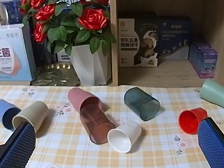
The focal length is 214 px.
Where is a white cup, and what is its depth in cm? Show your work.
Position in the image: (125, 135)
Edges: (114, 128), (135, 142)
Span in the image = √((135 - 114)² + (142 - 128)²) = 25 px
Physical span ≈ 5.9 cm
Distance from the camera = focal length × physical span / span in the image = 214 × 5.9 / 25 = 50.5 cm
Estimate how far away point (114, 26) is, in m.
0.657
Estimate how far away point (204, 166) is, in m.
0.424
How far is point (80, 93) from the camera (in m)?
0.615
